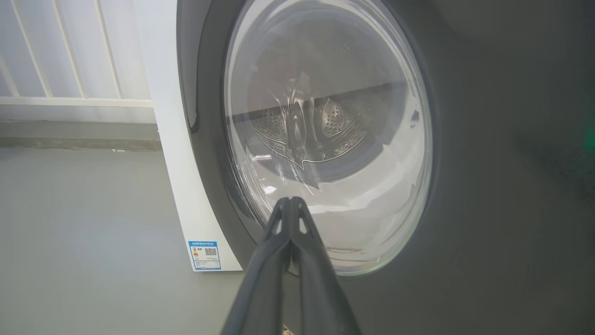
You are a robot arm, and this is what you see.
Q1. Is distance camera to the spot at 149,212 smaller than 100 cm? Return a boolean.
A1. true

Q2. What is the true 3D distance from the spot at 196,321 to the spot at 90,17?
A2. around 118.3 cm

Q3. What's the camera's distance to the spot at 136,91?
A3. around 106.4 cm

